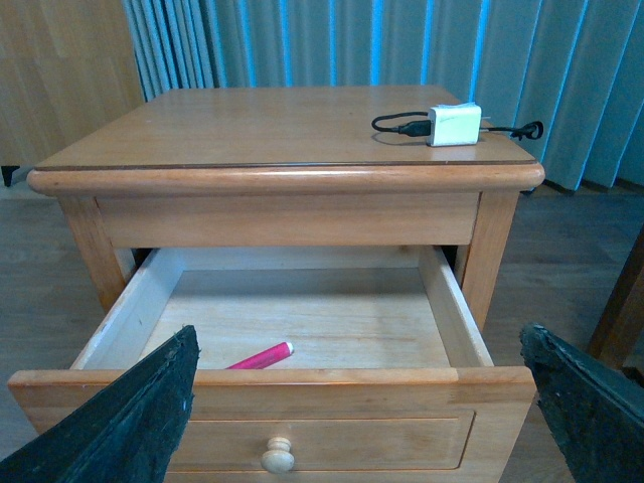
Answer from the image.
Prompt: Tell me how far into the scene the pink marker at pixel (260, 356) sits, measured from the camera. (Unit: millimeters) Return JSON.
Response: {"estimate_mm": 419}

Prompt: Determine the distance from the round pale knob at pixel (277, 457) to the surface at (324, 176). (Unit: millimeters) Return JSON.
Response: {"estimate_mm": 236}

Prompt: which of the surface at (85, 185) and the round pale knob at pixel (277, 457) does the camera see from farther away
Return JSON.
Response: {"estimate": "surface at (85, 185)"}

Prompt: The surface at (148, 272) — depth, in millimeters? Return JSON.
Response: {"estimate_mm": 450}

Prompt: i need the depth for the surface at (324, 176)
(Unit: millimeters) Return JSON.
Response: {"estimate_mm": 371}

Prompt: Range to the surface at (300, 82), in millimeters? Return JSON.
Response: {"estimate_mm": 1425}

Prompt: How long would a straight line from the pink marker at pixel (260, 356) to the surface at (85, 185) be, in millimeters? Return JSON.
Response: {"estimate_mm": 238}

